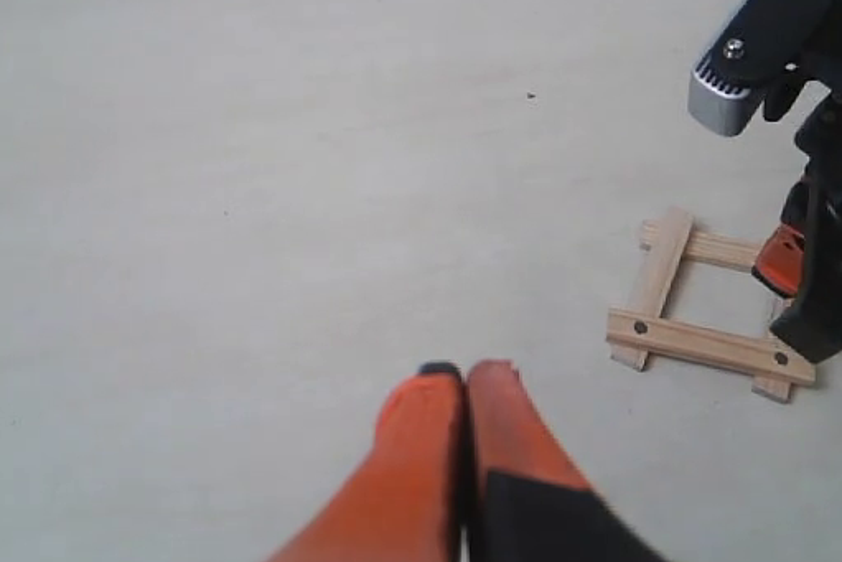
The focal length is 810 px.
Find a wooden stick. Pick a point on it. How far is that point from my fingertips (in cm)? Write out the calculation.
Where the fingertips would meet: pixel (469, 420), depth ≈ 12.0 cm
Wooden stick: pixel (679, 340), depth ≈ 43.6 cm
Forward = object depth − fingertip depth = 43.6 − 12.0 = 31.6 cm
Right of the fingertips ≈ 11.7 cm
Down from the fingertips ≈ 4.1 cm
Total distance = √(forward² + right² + down²) = √(31.6² + 11.7² + 4.1²) = 33.9 cm
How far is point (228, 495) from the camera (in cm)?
37.7
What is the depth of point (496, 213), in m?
0.50
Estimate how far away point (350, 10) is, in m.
0.61
